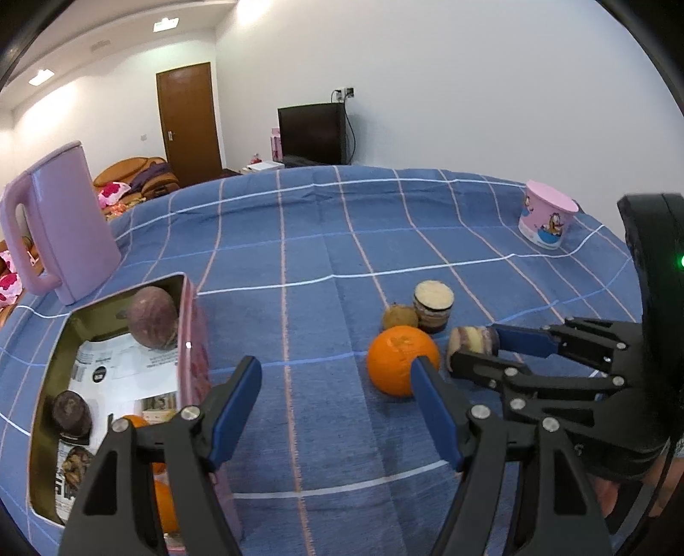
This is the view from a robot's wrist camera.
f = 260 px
Is the surface at (517, 304) or the surface at (433, 139) the nearer one?
Answer:
The surface at (517, 304).
Give me the range from the camera to the surface at (430, 136). Measure in cm. No need to be exact.
Answer:
107 centimetres.
I need to know which is nearer the camera, the surface at (440, 432) or the surface at (437, 86).
Answer:
The surface at (440, 432).
